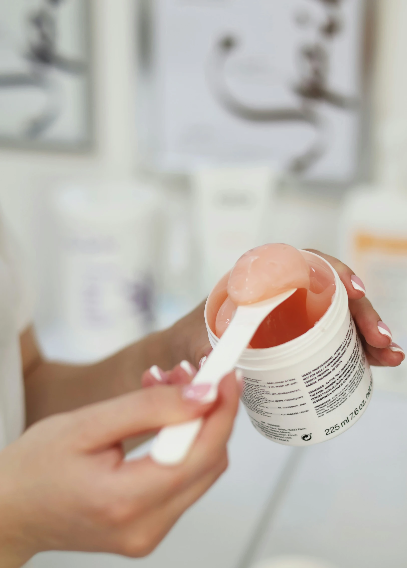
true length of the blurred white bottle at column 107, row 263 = 0.193m
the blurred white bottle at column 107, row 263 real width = 0.106m
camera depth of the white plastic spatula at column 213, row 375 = 0.399m
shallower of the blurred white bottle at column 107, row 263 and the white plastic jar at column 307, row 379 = The white plastic jar
